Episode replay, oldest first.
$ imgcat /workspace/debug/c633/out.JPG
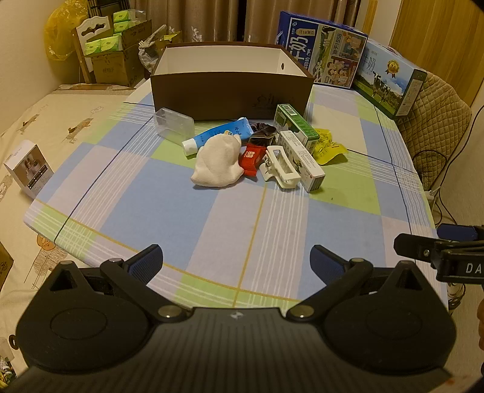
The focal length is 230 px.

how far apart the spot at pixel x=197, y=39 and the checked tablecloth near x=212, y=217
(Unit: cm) 183.0cm
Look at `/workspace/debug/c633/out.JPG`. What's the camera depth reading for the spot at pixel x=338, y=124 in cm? 52.6cm
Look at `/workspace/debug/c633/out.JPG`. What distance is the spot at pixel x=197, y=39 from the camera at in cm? 156.3cm
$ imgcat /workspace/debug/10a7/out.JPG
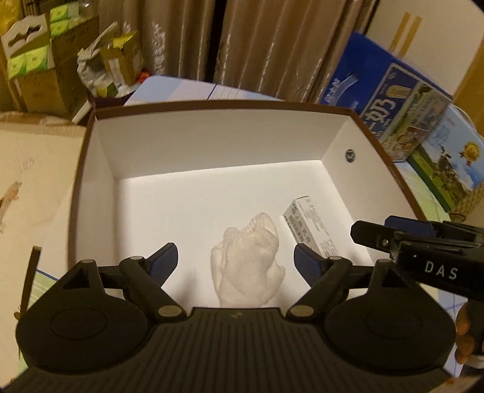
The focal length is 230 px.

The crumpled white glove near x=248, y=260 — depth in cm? 20.8cm
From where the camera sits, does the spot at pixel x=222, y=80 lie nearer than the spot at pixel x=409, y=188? nope
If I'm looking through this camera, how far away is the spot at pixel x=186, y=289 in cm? 22.4cm
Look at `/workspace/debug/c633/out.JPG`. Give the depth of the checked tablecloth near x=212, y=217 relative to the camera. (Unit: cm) 32.9cm
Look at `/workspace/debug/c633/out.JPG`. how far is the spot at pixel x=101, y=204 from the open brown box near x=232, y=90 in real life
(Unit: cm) 32.8cm
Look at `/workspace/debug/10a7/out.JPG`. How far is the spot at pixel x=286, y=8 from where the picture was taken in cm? 88.3cm
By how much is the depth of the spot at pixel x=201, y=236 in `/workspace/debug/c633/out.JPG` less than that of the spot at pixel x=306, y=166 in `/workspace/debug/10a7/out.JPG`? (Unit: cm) 5.6cm
